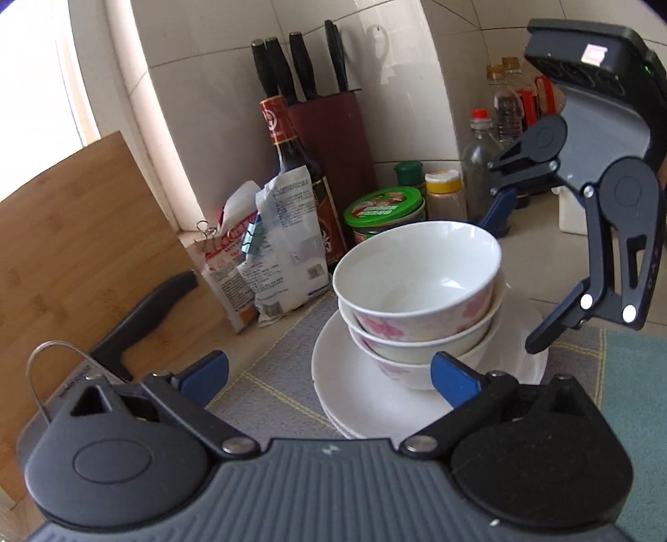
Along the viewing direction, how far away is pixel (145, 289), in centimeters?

Around 26.1 cm

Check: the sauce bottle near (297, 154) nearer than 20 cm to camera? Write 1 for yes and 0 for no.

0

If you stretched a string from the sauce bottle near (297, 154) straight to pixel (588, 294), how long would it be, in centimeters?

Around 32.9 cm

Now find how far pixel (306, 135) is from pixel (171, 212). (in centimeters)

Around 24.3 cm

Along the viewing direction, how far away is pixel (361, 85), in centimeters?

Around 39.8 cm

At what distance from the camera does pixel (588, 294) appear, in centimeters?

Around 11.7 cm

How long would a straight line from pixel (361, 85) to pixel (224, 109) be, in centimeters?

Around 20.3 cm

